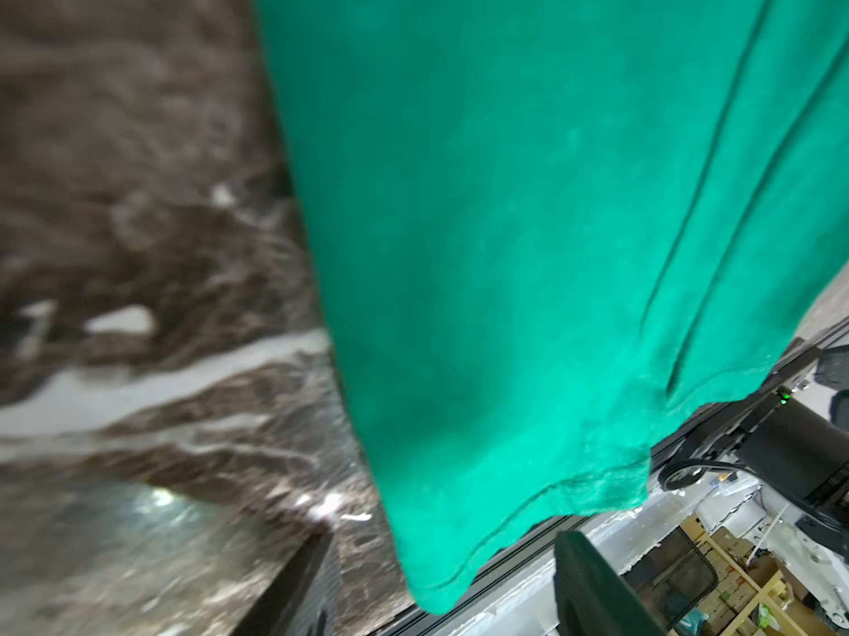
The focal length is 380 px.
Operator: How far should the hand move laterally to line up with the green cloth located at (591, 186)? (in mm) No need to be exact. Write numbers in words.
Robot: twenty-six millimetres to the right
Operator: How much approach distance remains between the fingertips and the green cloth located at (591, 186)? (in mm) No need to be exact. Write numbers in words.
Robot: eight millimetres
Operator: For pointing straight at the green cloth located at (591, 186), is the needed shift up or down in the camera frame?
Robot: up
